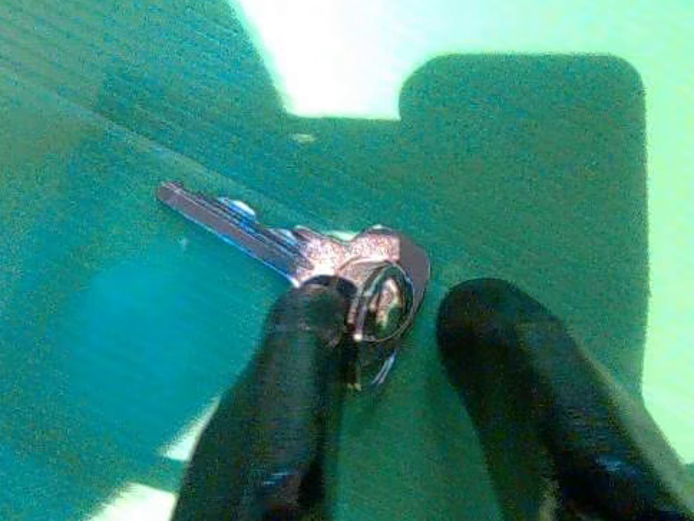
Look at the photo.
What's the camera depth reading for the keys seen at (314, 256) (mm)?
Around 103 millimetres.
Determine the additional camera distance of the spot at pixel (469, 243) over the spot at pixel (267, 368). [mm]
Around 34 millimetres.
the depth at the spot at pixel (688, 270) (mm)?
Around 109 millimetres.
What's the distance to the spot at pixel (40, 221) from the camera position (mm)?
Around 105 millimetres.
distance from camera to the spot at pixel (481, 325) (mm)?
Around 91 millimetres.
Is the spot at pixel (284, 201) less than 200 millimetres from the camera?
Yes.
I'm checking: the spot at pixel (468, 55) further than 50 millimetres from the camera?
Yes.
